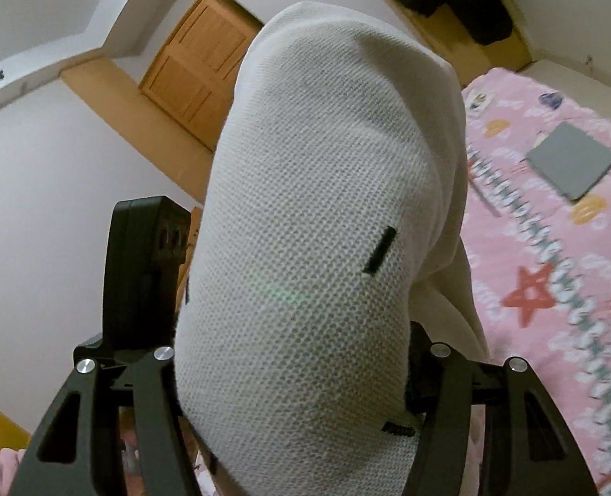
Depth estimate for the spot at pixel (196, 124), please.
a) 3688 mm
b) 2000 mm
b
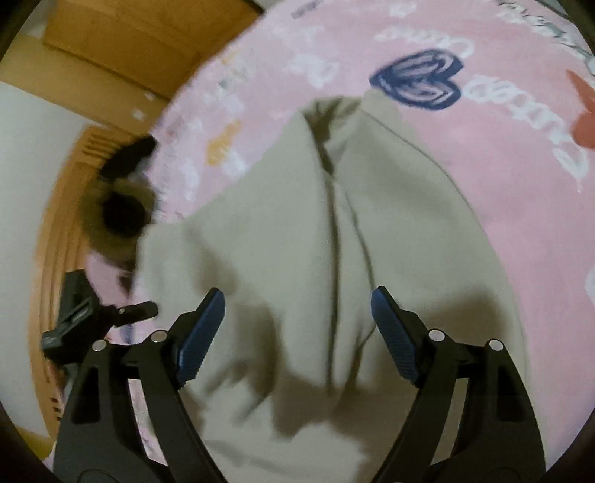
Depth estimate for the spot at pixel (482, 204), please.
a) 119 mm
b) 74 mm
a
